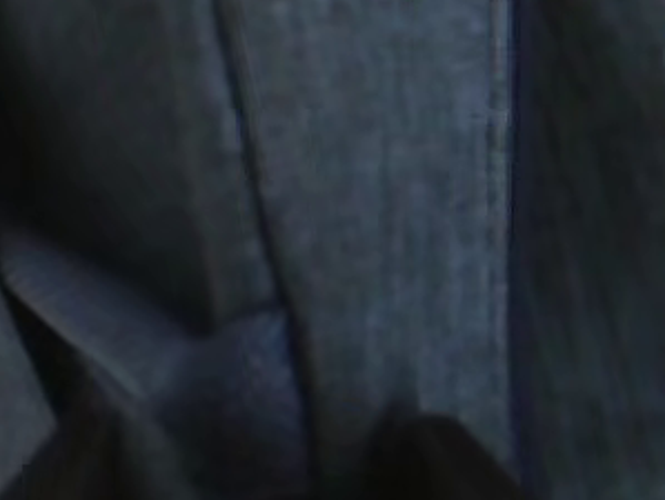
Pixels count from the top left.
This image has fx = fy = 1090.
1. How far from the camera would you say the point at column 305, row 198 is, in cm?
Close to 11.3 cm.
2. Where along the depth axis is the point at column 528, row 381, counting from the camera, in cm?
Depth: 13.9 cm.
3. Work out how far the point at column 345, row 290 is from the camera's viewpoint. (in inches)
Its depth is about 4.5 in.
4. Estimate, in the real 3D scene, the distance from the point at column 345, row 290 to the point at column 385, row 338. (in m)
They're about 0.008 m apart.
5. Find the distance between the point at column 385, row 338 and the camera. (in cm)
Depth: 11.9 cm.
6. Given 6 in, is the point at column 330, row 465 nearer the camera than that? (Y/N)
Y
